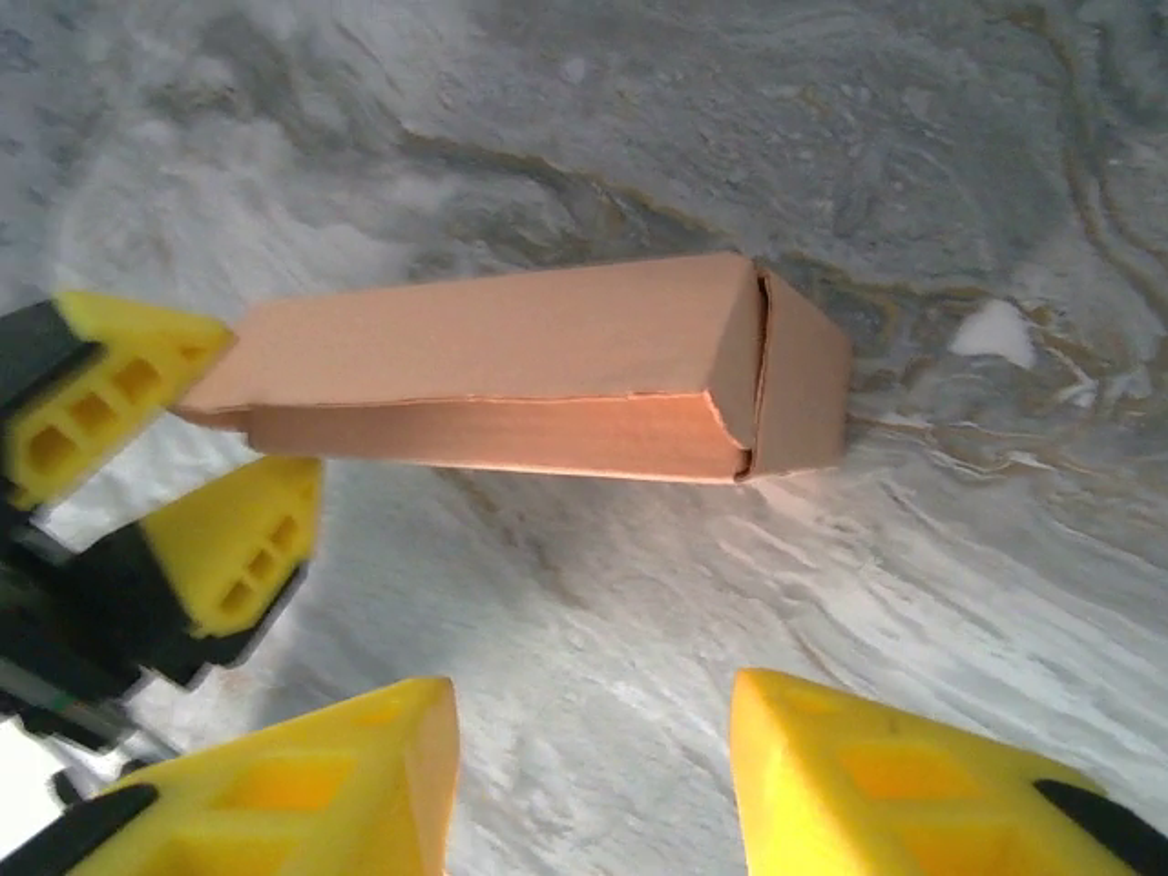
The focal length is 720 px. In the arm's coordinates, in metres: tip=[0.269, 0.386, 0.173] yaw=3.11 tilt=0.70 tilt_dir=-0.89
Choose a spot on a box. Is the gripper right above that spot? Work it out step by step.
Box: at (663, 369)
Going straight down, the gripper lands at: (824, 574)
Offset right in the image ~ -0.001 m
Offset up in the image ~ 0.048 m
Image right, in the arm's axes = (cos(yaw), sin(yaw)) = (cos(3.11), sin(3.11)) = (-1.000, 0.032)
Image up, in the arm's axes = (-sin(yaw), cos(yaw)) = (-0.032, -1.000)
Move = offset right * image right + offset up * image up = -0.001 * (-1.000, 0.032) + 0.048 * (-0.032, -1.000) = (-0.001, -0.048) m
Target = tip + move = (0.269, 0.386) + (-0.001, -0.048) = (0.268, 0.338) m
Length of the move = sqrt((-0.001)**2 + (-0.048)**2) = 0.048 m
Lined up (within 0.02 m)? 0.048 >= 0.02, so no
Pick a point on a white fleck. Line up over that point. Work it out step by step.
White fleck: at (995, 329)
Going straight down, the gripper lands at: (824, 574)
Offset right in the image ~ 0.051 m
Offset up in the image ~ 0.073 m
Image right, in the arm's axes = (cos(yaw), sin(yaw)) = (cos(3.11), sin(3.11)) = (-1.000, 0.032)
Image up, in the arm's axes = (-sin(yaw), cos(yaw)) = (-0.032, -1.000)
Move = offset right * image right + offset up * image up = 0.051 * (-1.000, 0.032) + 0.073 * (-0.032, -1.000) = (-0.053, -0.071) m
Target = tip + move = (0.269, 0.386) + (-0.053, -0.071) = (0.216, 0.315) m
Length of the move = sqrt((-0.053)**2 + (-0.071)**2) = 0.089 m
Already lined up (within 0.02 m)? 0.089 >= 0.02, so no
